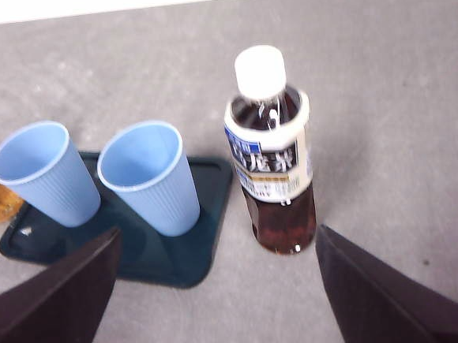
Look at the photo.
- Give the 3D distance separating the cap at 260,66 and the tray at 154,258.
A: 13.0 centimetres B: 45.9 centimetres C: 24.4 centimetres D: 6.9 centimetres
- C: 24.4 centimetres
- Does the bottle at 267,118 stretch wider than 4 centimetres?
A: No B: Yes
- B: Yes
- Width of the cap at 260,66 please.
A: 1.2 centimetres B: 1.9 centimetres C: 3.0 centimetres
- C: 3.0 centimetres
- What's the range from the camera to the bottle at 267,118?
A: 16.1 centimetres B: 22.8 centimetres
- B: 22.8 centimetres
- Who's closer to the camera, the cap at 260,66 or the tray?
A: the cap B: the tray
- A: the cap
